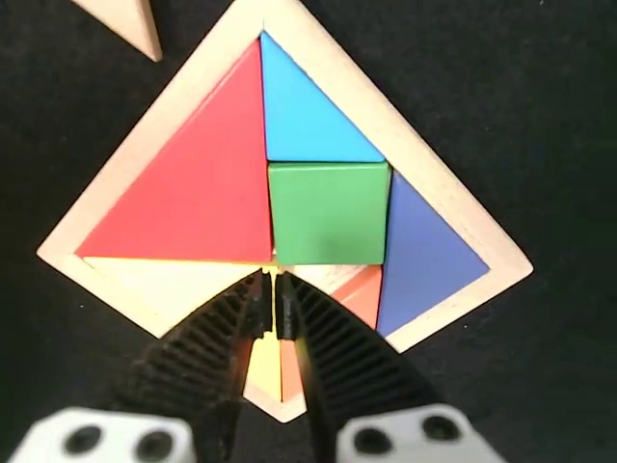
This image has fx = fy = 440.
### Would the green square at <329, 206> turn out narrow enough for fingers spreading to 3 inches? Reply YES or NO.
YES.

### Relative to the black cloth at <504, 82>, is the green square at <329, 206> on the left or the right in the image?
left

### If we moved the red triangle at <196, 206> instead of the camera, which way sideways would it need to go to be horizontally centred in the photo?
right

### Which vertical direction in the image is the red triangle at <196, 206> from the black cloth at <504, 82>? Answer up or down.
down

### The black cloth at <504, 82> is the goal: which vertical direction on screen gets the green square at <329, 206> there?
up

